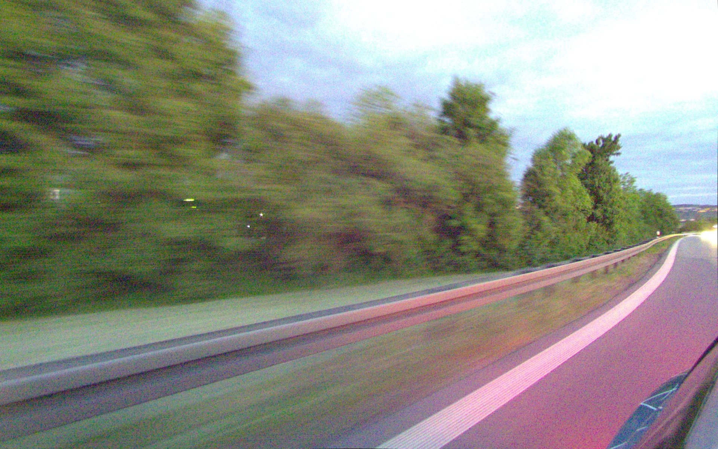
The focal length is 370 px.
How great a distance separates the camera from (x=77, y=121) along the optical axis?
10.8 m

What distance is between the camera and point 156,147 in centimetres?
1344

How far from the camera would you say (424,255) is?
15495 millimetres

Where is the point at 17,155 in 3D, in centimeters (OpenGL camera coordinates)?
(-980, 181, -1082)

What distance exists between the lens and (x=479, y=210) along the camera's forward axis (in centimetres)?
1595

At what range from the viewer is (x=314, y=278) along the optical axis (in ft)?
44.0

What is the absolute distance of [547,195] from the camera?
20.9m

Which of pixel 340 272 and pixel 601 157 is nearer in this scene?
pixel 340 272

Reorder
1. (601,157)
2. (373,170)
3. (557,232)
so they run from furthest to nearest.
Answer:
1. (601,157)
2. (557,232)
3. (373,170)

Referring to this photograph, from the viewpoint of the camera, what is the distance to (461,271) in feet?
54.3

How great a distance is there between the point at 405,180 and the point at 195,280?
7647 mm

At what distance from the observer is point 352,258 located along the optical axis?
1531 cm

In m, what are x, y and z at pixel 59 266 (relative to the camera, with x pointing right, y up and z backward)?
(-7.68, -1.16, -9.66)

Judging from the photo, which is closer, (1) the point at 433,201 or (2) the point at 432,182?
(2) the point at 432,182

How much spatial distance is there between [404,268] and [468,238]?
2.87 metres

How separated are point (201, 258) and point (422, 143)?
10555mm

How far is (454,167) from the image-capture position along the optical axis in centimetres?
1407

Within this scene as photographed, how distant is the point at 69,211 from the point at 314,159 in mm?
7226

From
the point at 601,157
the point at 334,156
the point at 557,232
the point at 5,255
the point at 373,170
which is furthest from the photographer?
the point at 601,157

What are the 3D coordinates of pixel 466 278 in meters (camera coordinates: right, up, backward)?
(4.25, -2.10, -14.00)

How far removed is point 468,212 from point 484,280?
13.3 ft

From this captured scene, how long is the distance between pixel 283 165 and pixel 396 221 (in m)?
4.01

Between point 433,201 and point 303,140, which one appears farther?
point 433,201
